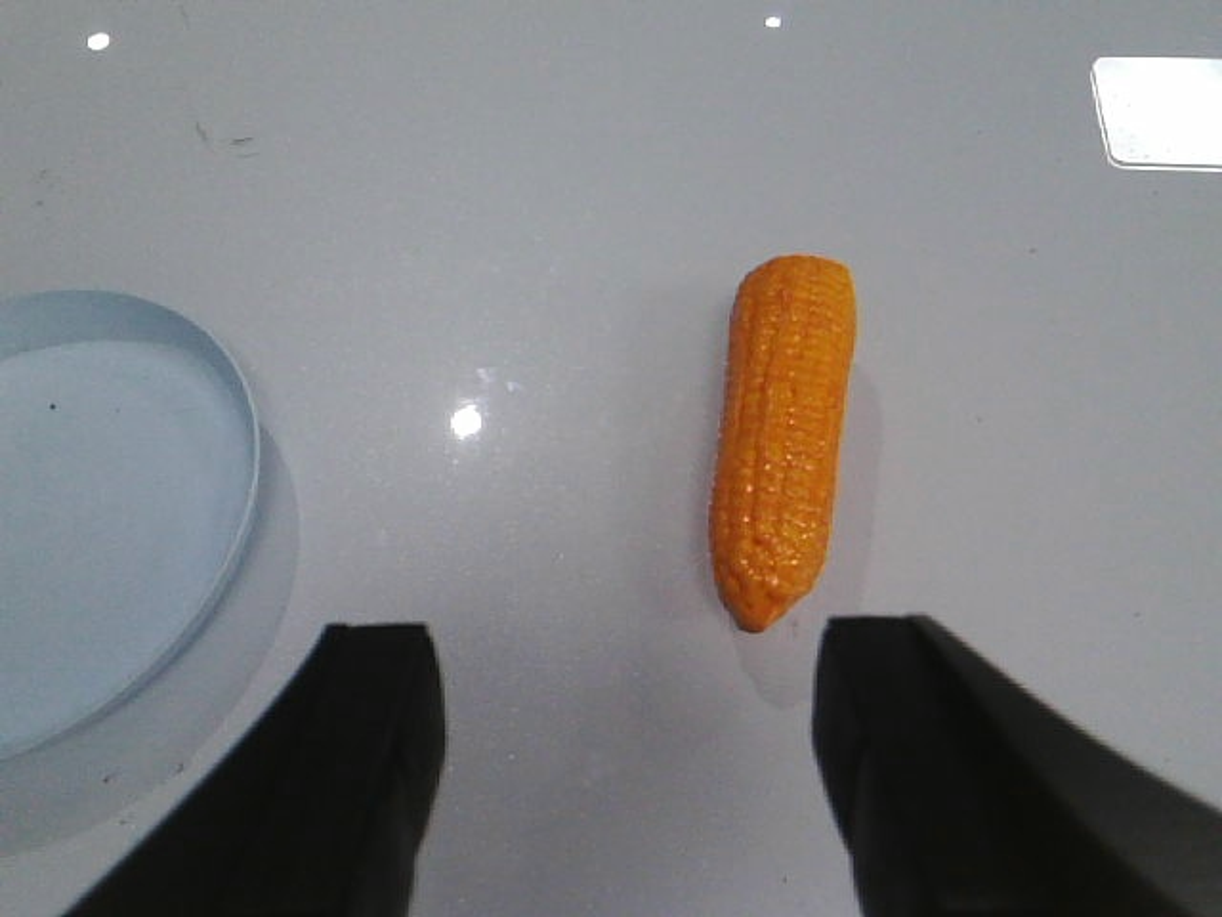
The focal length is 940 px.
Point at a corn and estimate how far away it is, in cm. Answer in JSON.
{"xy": [781, 438], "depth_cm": 29.9}
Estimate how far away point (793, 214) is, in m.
0.397
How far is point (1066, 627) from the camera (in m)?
0.305
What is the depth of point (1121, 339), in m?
0.357
